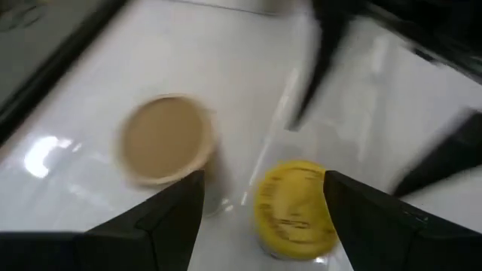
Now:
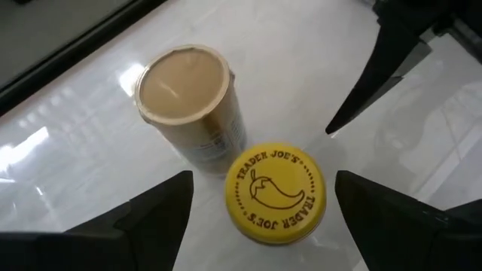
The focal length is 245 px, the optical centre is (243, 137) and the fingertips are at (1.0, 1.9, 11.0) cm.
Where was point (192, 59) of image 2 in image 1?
[166, 110]
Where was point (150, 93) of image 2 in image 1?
[132, 155]
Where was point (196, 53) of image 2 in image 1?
[168, 102]
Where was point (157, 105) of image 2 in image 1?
[145, 166]
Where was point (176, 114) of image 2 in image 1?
[167, 171]
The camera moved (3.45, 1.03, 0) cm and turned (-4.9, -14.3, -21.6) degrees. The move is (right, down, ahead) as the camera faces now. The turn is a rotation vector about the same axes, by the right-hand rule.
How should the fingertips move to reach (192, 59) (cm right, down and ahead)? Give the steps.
Match in image 1: (166, 110)
Lens distortion: small
Corrected for the turn = (166, 110) rotated by (4.9, 14.3, 21.6) degrees = (246, 76)
Parallax in x = 246 − 192 = 54 px
Pixels from centre = 246 − 243 = 3 px
Depth = (focal length × move right − pixels from centre × move ahead) / parallax = (245 × 3.45 − 3 × 0) / 54 = (845.25 − 0) / 54 = 845.25 / 54 = 15.7 cm
Right of the camera = (x − centre x) × depth / focal length = (192 − 243) × 15.7 / 245 = -3.3 cm
Down from the camera = (y − centre y) × depth / focal length = (59 − 137) × 15.7 / 245 = -5.0 cm
Offset = (right, down, depth) − fingertips = (-3.3, -5.0, 15.7) − (1.0, 1.9, 11.0) = (-4.3, -6.9, 4.7) cm
Between the fingers? no
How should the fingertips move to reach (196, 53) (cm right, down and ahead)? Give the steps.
Match in image 1: (168, 102)
Lens distortion: small
Corrected for the turn = (168, 102) rotated by (4.9, 14.3, 21.6) degrees = (251, 69)
Parallax in x = 251 − 196 = 55 px
Pixels from centre = 251 − 243 = 8 px
Depth = (focal length × move right − pixels from centre × move ahead) / parallax = (245 × 3.45 − 8 × 0) / 55 = (845.25 − 0) / 55 = 845.25 / 55 = 15.4 cm
Right of the camera = (x − centre x) × depth / focal length = (196 − 243) × 15.4 / 245 = -3.0 cm
Down from the camera = (y − centre y) × depth / focal length = (53 − 137) × 15.4 / 245 = -5.3 cm
Offset = (right, down, depth) − fingertips = (-3.0, -5.3, 15.4) − (1.0, 1.9, 11.0) = (-4.0, -7.2, 4.4) cm
Between the fingers? no
